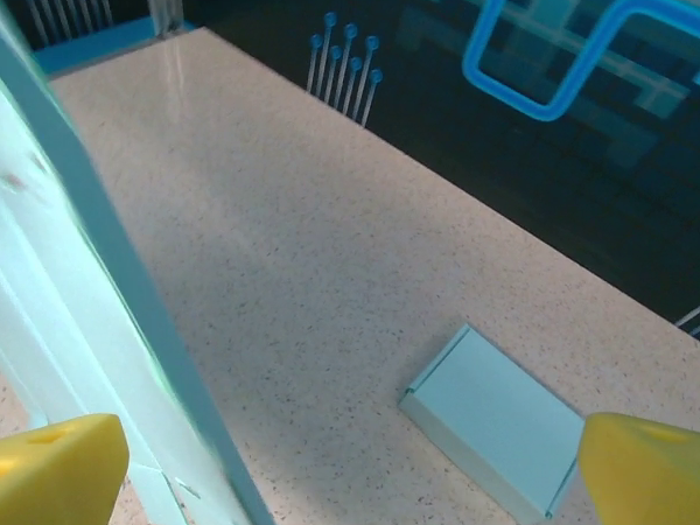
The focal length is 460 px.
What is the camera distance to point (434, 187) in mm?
648

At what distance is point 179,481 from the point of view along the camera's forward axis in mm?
205

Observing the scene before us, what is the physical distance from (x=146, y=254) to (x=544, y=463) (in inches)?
17.45

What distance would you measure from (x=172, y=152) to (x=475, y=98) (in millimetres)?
394

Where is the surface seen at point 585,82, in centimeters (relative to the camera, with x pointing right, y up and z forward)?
(24.8, 19.0, 48.3)

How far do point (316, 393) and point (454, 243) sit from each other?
27.0cm

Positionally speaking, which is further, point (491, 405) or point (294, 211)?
point (294, 211)

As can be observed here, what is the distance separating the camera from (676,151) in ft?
1.535

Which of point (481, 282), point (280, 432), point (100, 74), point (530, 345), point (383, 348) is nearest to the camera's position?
point (280, 432)

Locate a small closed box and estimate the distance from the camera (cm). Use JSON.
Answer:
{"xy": [494, 438], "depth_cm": 39.6}

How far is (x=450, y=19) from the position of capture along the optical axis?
0.532 metres

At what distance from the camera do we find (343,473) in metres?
0.397

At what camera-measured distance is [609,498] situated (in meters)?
0.085

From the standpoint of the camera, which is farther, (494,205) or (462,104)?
(494,205)

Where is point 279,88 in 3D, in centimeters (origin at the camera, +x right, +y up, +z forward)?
(-11.2, 27.6, 72.4)

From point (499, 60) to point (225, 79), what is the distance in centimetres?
41.6

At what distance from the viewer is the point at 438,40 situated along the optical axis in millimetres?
556

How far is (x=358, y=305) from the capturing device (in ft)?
1.659
